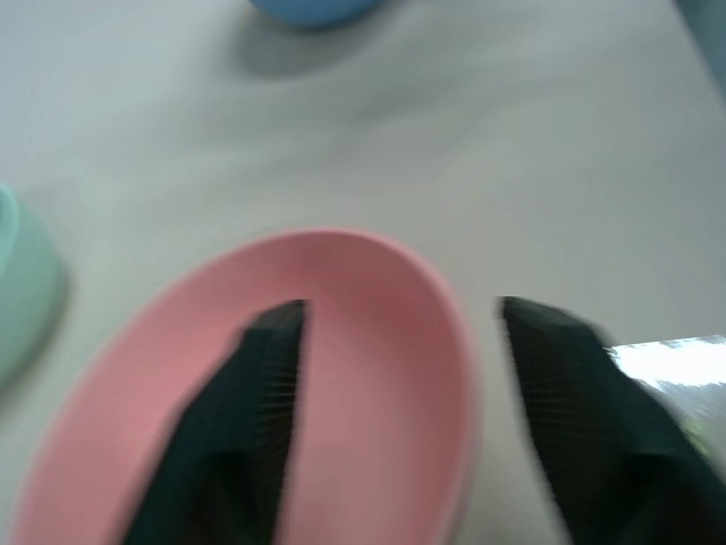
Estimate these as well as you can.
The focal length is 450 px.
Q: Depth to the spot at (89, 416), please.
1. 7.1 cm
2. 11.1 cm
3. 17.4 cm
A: 3. 17.4 cm
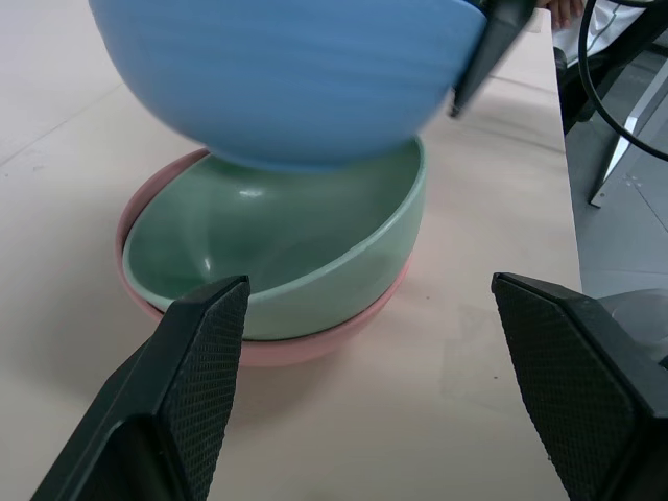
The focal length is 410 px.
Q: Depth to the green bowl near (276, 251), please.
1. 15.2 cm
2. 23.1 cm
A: 2. 23.1 cm
